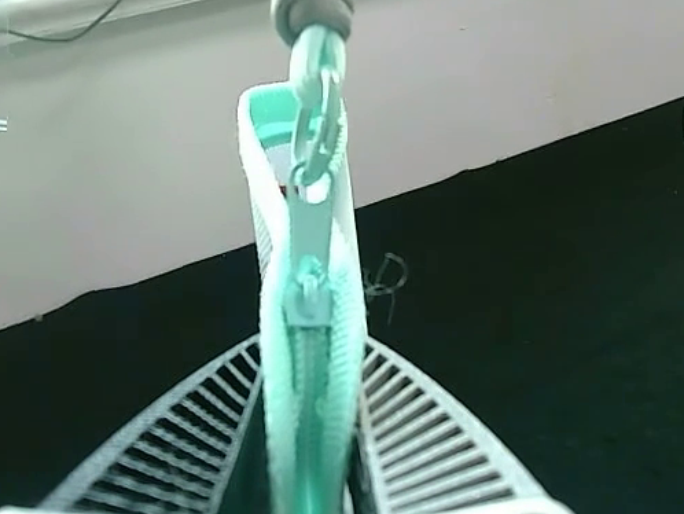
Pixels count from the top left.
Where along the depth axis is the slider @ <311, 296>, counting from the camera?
Approximately 11.3 cm
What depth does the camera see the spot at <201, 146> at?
Approximately 64.3 cm
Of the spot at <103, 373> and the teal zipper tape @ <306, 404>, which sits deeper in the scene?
The spot at <103, 373>
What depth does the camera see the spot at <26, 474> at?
Approximately 46.3 cm
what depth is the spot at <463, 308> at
Approximately 53.8 cm
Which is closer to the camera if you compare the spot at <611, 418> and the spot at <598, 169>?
The spot at <611, 418>
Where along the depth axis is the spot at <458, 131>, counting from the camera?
Approximately 69.9 cm
